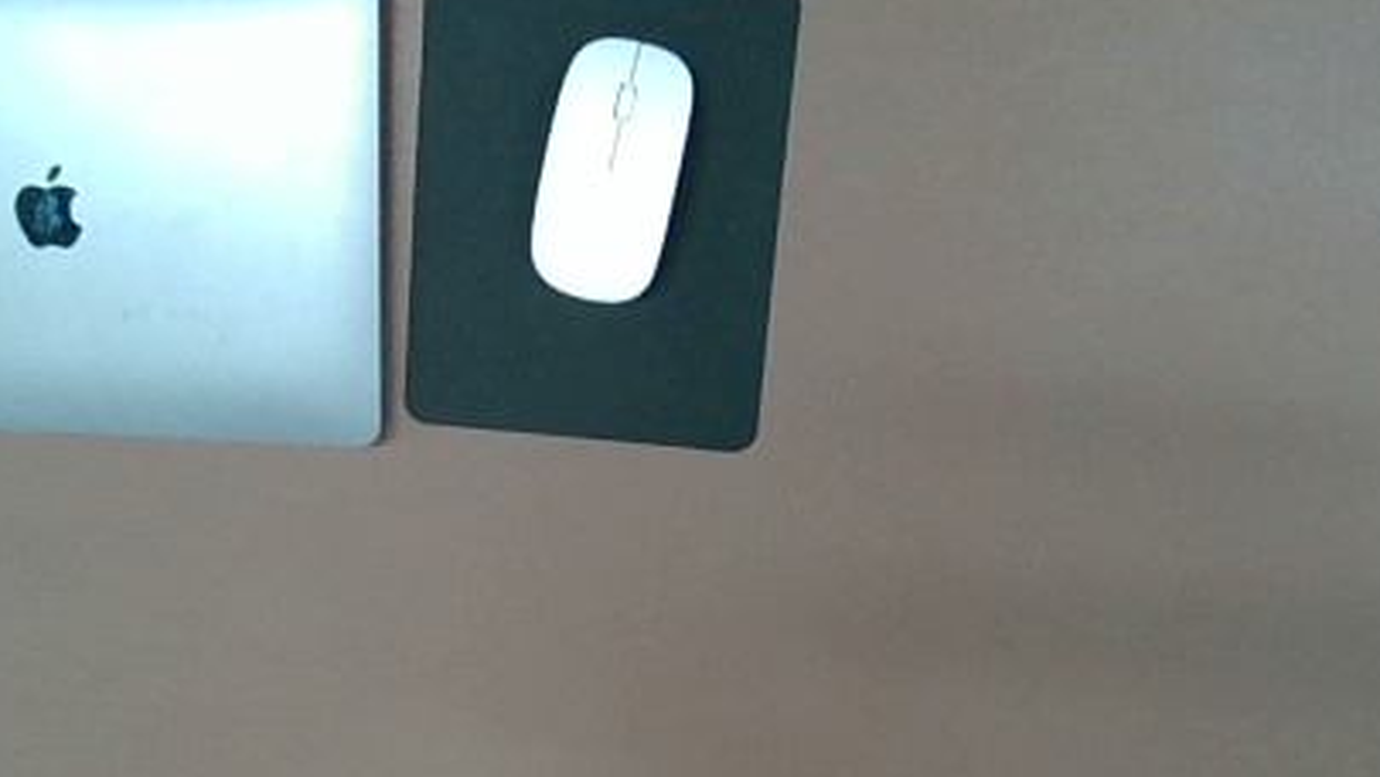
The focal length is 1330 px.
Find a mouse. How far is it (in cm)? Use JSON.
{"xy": [618, 134], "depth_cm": 56.5}
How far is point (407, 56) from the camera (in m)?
0.580
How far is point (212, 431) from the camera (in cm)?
61.4
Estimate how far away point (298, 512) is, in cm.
62.4
